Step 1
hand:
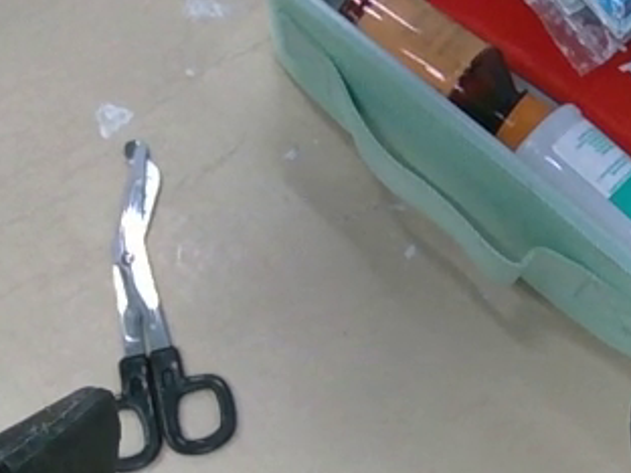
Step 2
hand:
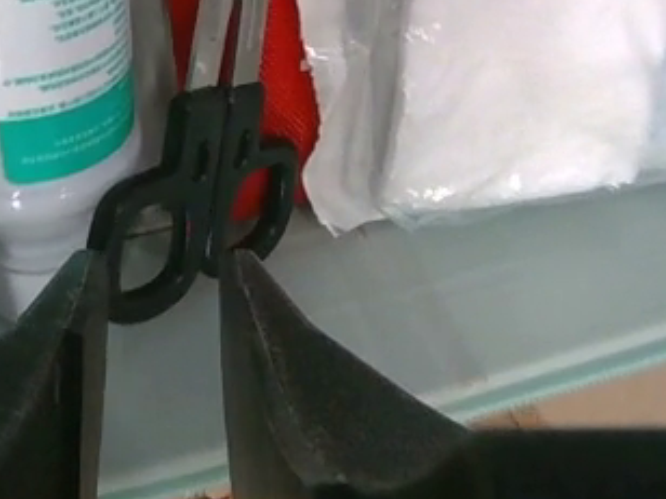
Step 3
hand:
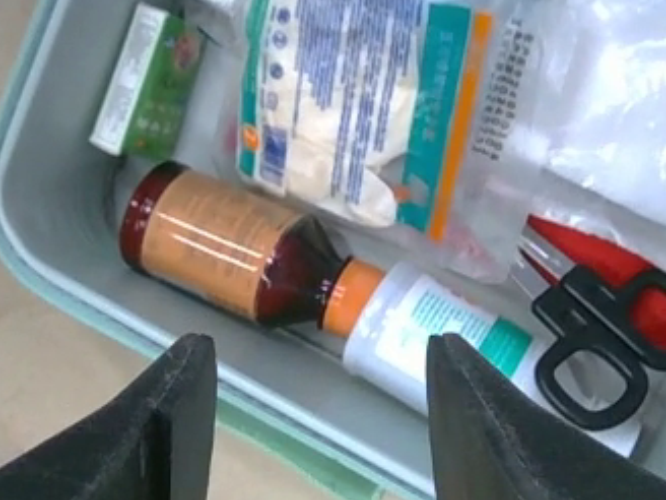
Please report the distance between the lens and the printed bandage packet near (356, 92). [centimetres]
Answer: ~30.7 cm
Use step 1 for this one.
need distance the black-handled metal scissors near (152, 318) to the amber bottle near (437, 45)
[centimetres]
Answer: ~16.7 cm
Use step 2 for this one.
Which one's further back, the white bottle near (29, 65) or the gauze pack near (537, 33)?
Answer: the gauze pack
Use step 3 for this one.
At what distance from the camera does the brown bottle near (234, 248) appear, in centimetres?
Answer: ~31.5 cm
